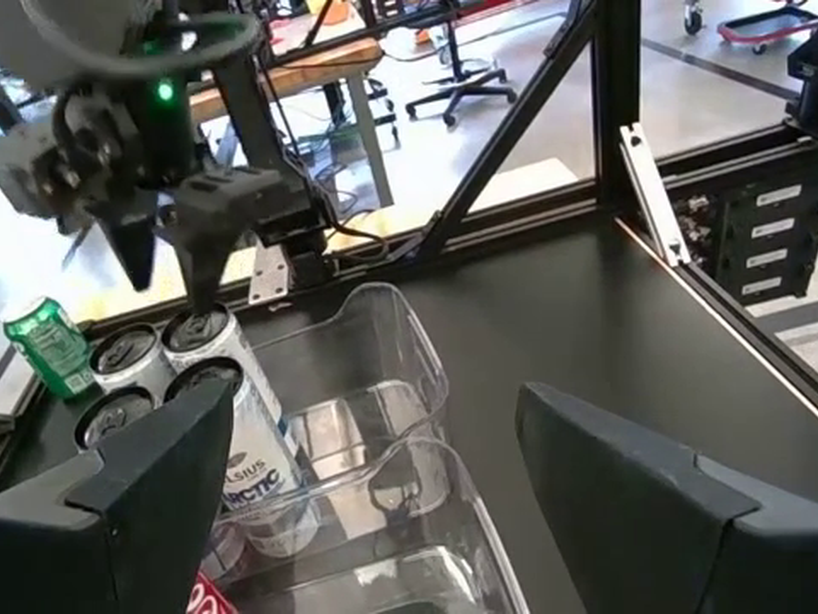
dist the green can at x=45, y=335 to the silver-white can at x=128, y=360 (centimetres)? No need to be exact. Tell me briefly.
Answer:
Around 28 cm.
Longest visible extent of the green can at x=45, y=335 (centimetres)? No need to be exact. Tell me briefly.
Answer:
around 12 cm
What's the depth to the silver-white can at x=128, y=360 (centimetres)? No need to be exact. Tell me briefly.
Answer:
The silver-white can at x=128, y=360 sits about 40 cm away.
